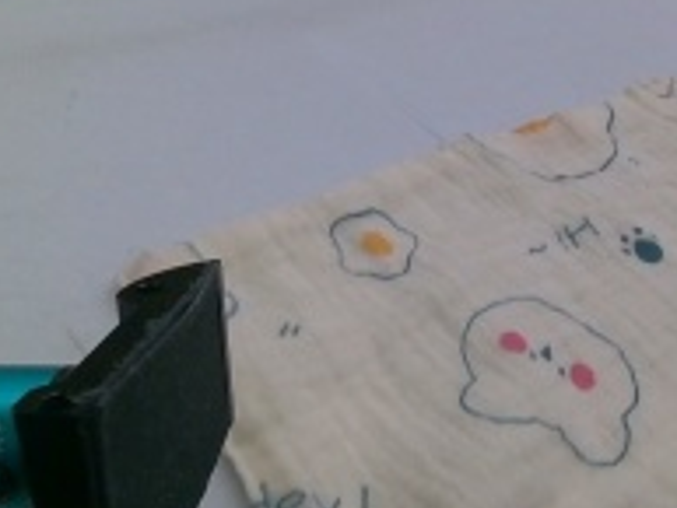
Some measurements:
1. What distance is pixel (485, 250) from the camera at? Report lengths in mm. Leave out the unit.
239
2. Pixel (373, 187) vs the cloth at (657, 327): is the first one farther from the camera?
Yes.
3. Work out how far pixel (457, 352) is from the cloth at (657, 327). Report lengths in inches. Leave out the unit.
2.6
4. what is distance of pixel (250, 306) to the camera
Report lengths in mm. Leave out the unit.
210
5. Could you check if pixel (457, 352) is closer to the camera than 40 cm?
Yes.
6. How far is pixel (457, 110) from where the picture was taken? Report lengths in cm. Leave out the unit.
30.1
